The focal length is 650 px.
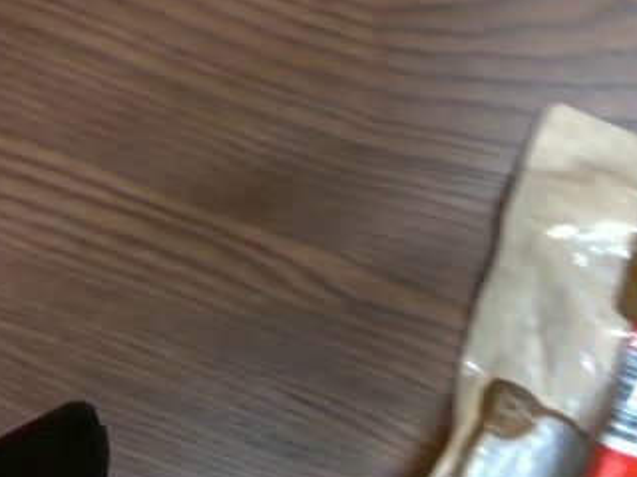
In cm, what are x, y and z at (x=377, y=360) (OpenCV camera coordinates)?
(2.3, 4.5, 24.3)

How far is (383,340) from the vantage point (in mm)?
241

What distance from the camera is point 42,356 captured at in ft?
0.867

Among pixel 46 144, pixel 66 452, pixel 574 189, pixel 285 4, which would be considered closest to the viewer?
pixel 66 452

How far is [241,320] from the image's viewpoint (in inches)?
9.83

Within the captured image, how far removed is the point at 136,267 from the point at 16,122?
0.067m

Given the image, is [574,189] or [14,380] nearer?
[574,189]

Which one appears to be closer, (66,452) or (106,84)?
(66,452)

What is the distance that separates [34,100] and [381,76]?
0.411ft

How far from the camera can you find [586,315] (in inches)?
8.06

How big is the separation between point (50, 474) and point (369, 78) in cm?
17.3

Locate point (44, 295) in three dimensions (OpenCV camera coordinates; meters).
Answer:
(-0.099, 0.021, 0.261)

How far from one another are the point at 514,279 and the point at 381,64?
9.0 cm

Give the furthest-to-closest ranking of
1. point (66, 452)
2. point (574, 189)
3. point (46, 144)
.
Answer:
point (46, 144)
point (574, 189)
point (66, 452)

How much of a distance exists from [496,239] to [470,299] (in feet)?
0.079

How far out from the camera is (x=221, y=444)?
0.257 meters

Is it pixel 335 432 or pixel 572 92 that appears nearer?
pixel 572 92

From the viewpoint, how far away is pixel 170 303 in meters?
0.253

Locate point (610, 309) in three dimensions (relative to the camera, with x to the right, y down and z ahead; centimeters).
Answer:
(9.6, 2.4, 20.2)

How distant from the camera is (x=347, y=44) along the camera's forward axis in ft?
0.755

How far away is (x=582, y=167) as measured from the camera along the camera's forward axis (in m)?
0.214

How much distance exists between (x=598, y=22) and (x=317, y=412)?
0.176 m

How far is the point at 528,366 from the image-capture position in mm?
219
